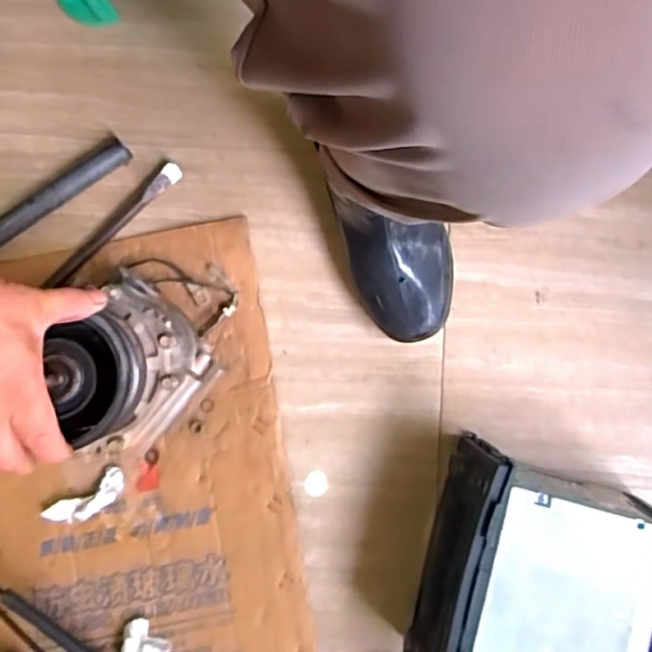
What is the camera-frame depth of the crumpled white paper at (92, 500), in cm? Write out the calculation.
Edge pixels: (43, 519), (121, 469)
Real span across the line of sight ≈ 8.8 cm
Span in the image = sqrt((121 - 43)^2 + (519 - 469)^2) = 93 px
Focal length ≈ 610 px
Depth = focal length * real span / span in the image = 610 * 8.8 / 93 = 57.7 cm
